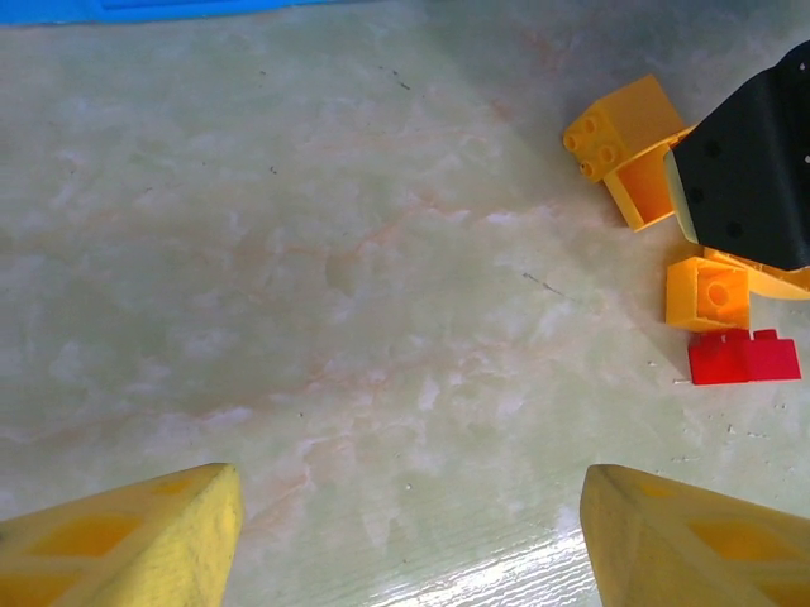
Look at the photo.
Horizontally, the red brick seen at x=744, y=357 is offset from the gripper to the right.
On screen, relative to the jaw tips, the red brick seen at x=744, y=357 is higher.
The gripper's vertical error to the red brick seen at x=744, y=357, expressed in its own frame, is 58 millimetres down.
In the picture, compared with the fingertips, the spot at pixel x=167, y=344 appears higher.
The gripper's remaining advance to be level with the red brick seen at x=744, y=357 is 117 millimetres.
